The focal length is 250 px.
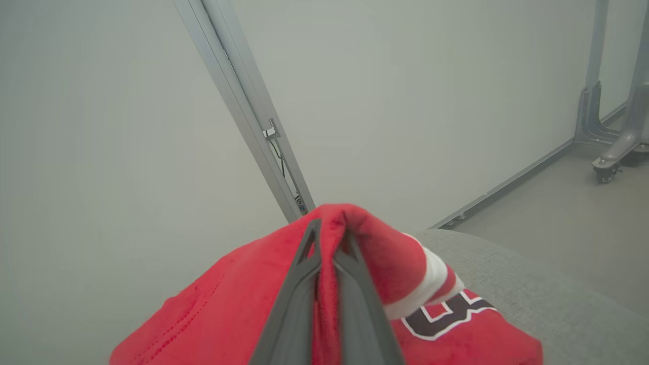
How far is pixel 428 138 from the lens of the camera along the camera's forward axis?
564 mm

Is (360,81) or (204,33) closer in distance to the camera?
(204,33)

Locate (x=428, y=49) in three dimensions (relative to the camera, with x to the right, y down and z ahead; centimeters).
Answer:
(20.5, -29.8, 48.1)

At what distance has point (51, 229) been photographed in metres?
0.377

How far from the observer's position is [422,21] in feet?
1.491

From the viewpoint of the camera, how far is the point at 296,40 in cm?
40.0

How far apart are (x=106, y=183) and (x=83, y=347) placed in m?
0.352

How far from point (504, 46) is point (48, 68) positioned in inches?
31.96

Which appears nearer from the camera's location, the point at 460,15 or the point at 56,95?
the point at 56,95

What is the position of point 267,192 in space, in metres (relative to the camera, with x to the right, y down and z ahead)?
(-0.108, -0.018, 0.482)

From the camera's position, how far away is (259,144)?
44.2cm

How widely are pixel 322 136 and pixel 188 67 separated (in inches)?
9.37

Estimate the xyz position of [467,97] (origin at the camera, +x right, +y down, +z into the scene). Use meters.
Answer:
(0.325, -0.237, 0.556)

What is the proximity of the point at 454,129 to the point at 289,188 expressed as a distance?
1.342ft

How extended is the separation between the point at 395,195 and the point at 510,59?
40.5cm

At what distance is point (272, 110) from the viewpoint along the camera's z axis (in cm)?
42.9

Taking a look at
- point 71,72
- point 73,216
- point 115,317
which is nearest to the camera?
point 71,72

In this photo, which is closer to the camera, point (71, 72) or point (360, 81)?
point (71, 72)

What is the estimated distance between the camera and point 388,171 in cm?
56.2

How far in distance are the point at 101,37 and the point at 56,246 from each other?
1.086 ft

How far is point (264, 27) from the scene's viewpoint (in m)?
0.380

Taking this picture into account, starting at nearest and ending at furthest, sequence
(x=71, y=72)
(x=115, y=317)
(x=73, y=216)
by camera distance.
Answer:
(x=71, y=72) < (x=73, y=216) < (x=115, y=317)

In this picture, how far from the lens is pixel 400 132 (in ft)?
1.748
